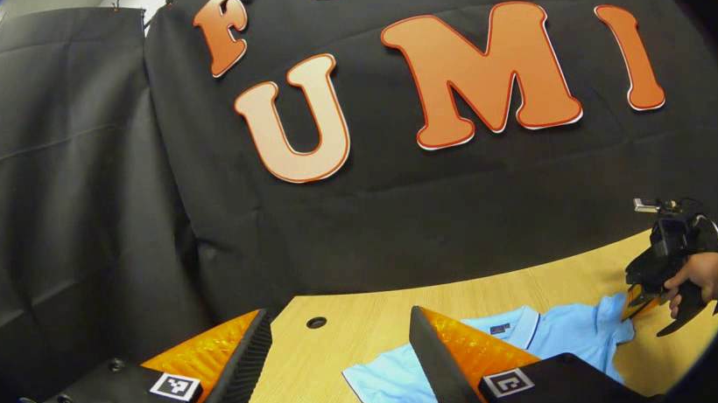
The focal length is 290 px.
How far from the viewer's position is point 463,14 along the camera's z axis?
0.42m

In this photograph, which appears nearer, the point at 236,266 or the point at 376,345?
the point at 376,345

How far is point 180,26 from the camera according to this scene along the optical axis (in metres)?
0.58

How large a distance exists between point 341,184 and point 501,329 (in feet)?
1.62

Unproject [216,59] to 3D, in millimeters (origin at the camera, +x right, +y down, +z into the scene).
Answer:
(-379, -441, 599)

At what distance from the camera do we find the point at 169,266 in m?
0.65

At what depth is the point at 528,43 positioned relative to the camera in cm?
39.9

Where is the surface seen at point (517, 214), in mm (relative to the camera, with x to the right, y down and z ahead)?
(368, 35, 576)

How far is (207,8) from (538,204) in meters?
1.06

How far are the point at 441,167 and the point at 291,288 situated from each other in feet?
1.92

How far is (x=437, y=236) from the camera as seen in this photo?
63.7 cm

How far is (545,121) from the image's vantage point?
0.46m

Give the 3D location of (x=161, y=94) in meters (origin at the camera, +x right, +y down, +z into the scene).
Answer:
(-0.621, -0.389, 0.667)

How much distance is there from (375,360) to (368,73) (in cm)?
66.0

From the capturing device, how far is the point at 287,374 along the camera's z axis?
0.47 meters

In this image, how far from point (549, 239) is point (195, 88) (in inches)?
41.36

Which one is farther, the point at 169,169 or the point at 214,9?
the point at 169,169

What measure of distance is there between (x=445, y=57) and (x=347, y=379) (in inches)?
28.78

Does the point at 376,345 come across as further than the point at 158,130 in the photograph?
No

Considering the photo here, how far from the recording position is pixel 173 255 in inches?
26.37

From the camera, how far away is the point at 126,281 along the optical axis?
53.6cm
